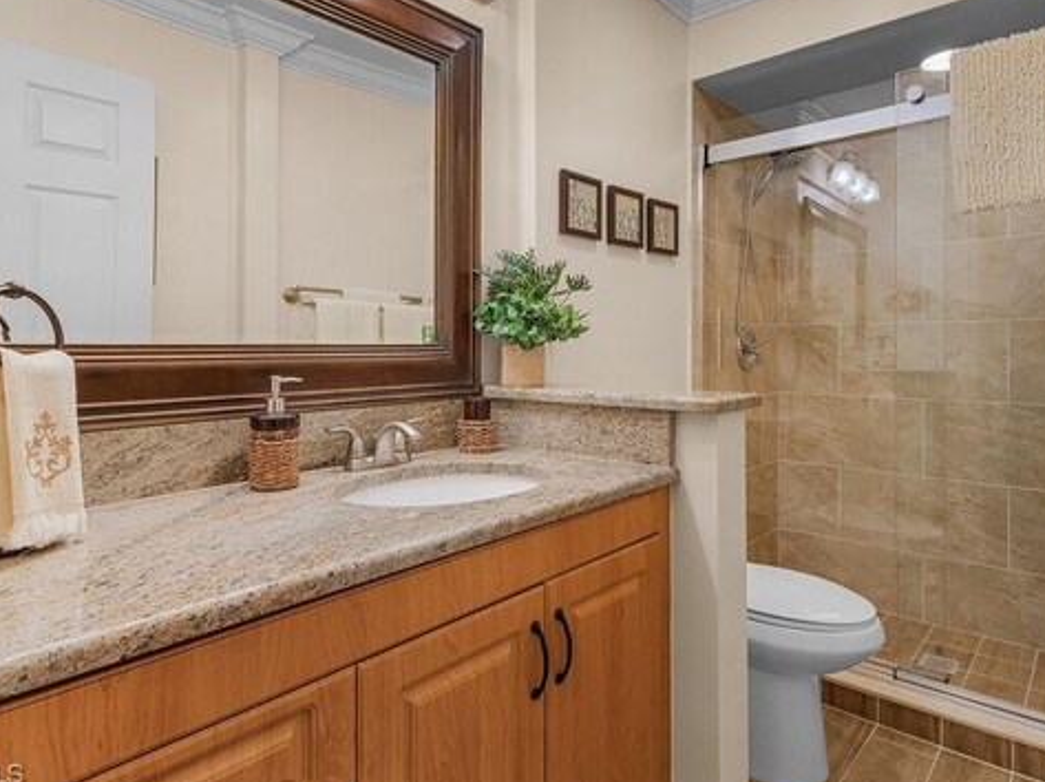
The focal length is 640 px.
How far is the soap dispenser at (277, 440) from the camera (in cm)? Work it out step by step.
Endpoints: (276, 374), (273, 492)
True size ≈ 22.0 cm
Size in pixels = √((276 - 273)² + (492 - 374)²) = 118 px
Distance from the camera = focal length × true size / size in pixels = 640 × 22.0 / 118 = 119.3 cm
